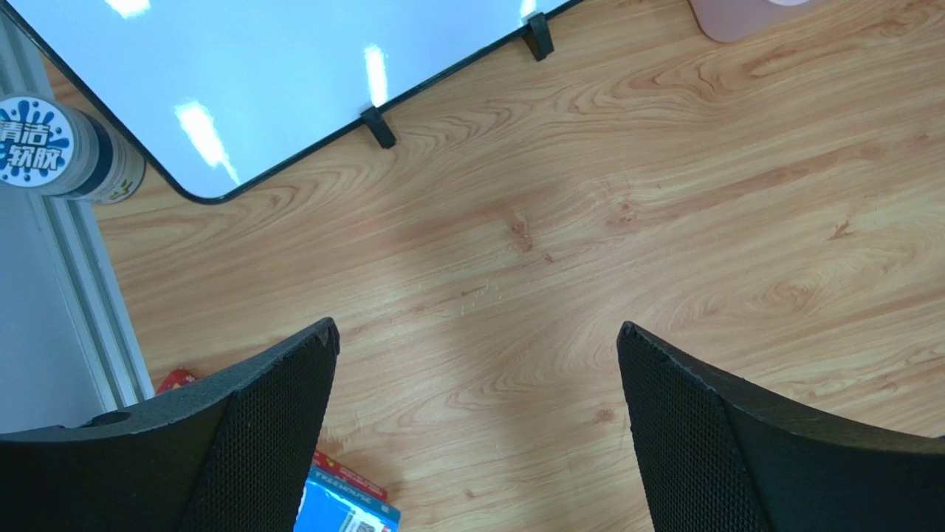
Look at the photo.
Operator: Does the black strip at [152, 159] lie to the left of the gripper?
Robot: yes
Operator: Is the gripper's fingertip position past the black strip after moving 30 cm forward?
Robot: yes
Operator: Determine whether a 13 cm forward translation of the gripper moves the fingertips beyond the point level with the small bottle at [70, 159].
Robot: no
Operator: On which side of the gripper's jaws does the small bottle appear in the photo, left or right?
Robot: left
